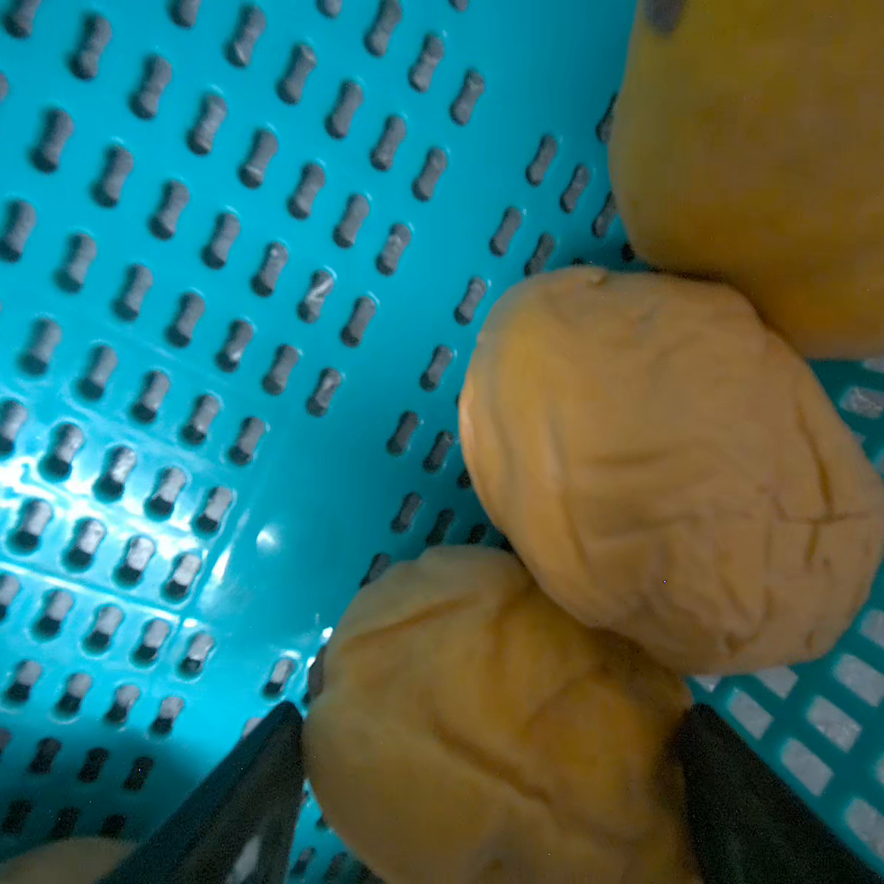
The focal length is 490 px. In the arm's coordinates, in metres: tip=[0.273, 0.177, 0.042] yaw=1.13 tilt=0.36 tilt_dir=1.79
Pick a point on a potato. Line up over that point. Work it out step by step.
Potato: pixel (490, 771)
Spot straight below the gripper: (503, 725)
Error right in the picture: about -0.007 m
Error up in the picture: about 0.007 m (measured in the arm's xy plane; from this camera angle, the point appears below the landing spot)
Picture right, in the arm's axes = (cos(yaw), sin(yaw)) = (cos(1.13), sin(1.13)) = (0.427, 0.904)
Picture up, in the arm's axes = (-sin(yaw), cos(yaw)) = (-0.904, 0.427)
Move = error right * picture right + error up * picture up = -0.007 * (0.427, 0.904) + 0.007 * (-0.904, 0.427) = (-0.009, -0.003) m
New position = tip + move = (0.273, 0.177) + (-0.009, -0.003) = (0.264, 0.174) m
Length of the move = sqrt((-0.009)^2 + (-0.003)^2) = 0.009 m
Lined up before the move (within 0.02 m)? 0.009 < 0.02, so yes
